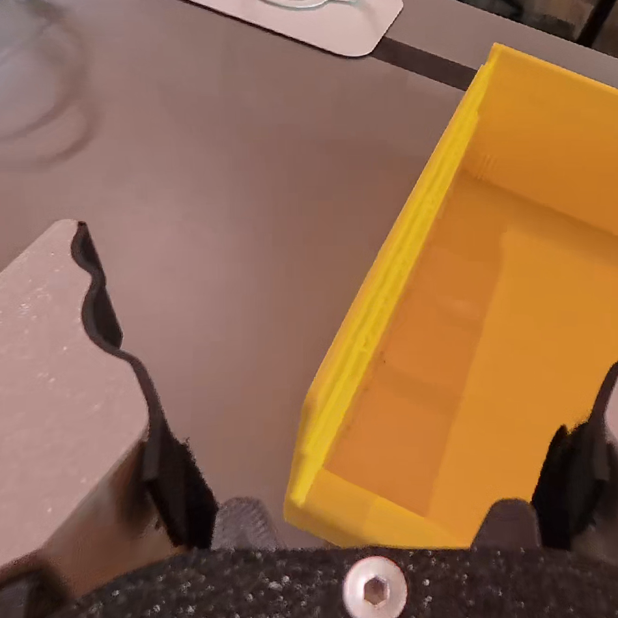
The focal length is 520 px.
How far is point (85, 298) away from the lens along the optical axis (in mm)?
97

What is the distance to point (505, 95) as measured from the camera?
1.081 feet

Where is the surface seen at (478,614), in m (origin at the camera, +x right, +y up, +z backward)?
(0.016, -0.027, -0.052)

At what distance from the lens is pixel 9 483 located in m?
0.073

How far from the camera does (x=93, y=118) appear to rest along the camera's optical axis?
1.238ft

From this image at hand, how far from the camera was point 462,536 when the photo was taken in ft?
0.819

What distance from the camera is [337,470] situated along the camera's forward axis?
0.261 m

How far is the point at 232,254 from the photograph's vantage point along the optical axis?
325 millimetres

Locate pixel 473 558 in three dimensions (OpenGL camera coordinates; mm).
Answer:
(17, -24, -55)

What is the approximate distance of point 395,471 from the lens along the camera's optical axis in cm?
26.3

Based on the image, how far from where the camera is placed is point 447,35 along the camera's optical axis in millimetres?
510

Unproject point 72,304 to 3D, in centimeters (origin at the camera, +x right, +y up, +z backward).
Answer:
(-3.9, 0.2, -9.7)
